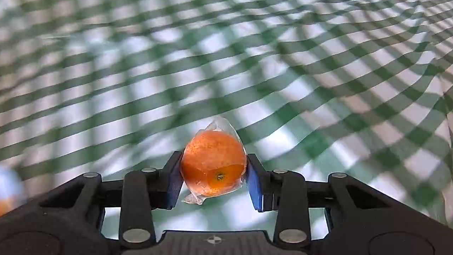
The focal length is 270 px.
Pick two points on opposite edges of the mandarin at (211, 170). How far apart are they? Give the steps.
Real size: about 3.3 cm
Opposite edges: (208, 196), (218, 131)
Size in the image = sqrt((218 - 208)^2 + (196 - 131)^2) = 66 px
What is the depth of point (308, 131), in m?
0.267
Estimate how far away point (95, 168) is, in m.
0.277
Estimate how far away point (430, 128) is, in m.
0.227
